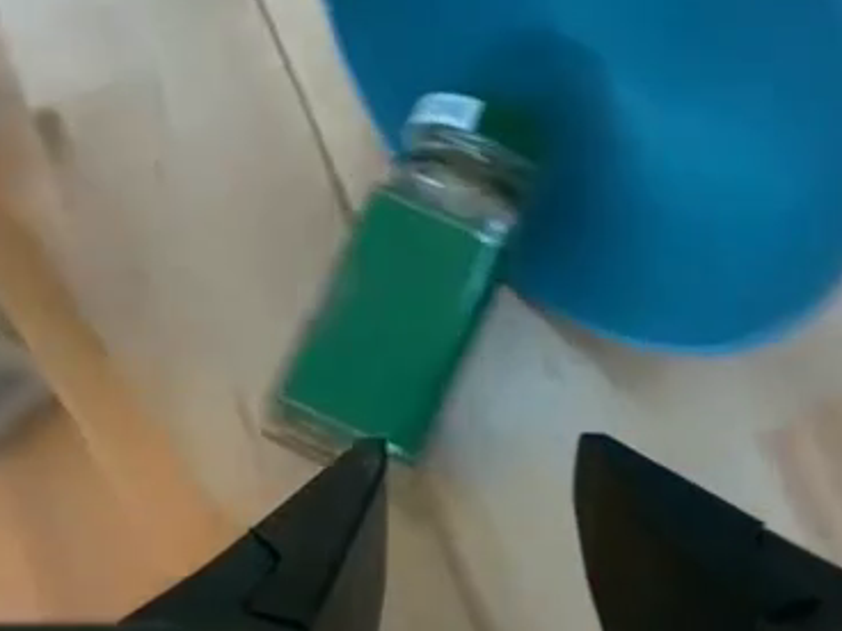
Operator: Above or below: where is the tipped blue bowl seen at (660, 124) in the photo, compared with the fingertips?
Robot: above
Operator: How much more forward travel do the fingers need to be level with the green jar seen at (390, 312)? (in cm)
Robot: 8.5
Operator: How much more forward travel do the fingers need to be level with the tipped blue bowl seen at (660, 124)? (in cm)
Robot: 13.3
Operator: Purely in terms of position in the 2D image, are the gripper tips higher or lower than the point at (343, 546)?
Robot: higher
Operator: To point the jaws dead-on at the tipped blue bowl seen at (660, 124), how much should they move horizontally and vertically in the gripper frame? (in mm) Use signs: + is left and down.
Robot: [-63, -40]
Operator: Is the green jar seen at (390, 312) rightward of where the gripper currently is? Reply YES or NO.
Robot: NO
